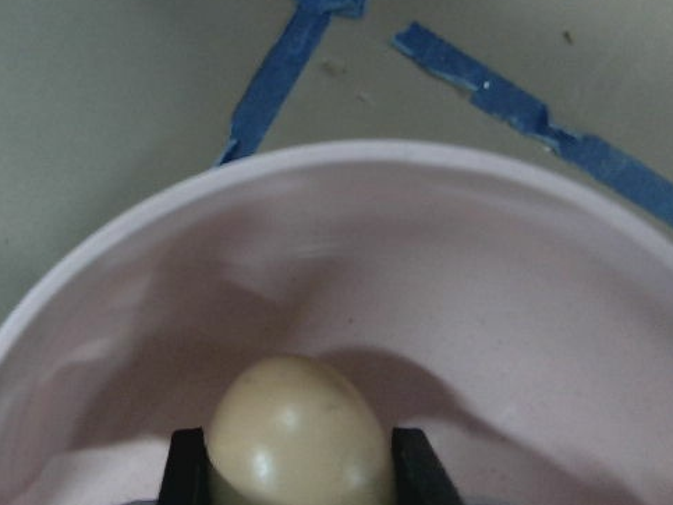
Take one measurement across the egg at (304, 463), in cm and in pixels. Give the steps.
True size ≈ 3.7 cm
Edge pixels: (211, 463), (390, 463)
Size in the image = 390 − 211 = 179 px
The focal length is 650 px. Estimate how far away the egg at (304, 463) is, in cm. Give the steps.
Depth = focal length × true size / size in the image = 650 × 3.7 / 179 = 13.4 cm
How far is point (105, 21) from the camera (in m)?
0.165
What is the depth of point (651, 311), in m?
0.170
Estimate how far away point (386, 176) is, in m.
0.156
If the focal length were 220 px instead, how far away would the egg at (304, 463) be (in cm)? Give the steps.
Depth = focal length × true size / size in the image = 220 × 3.7 / 179 = 4.5 cm
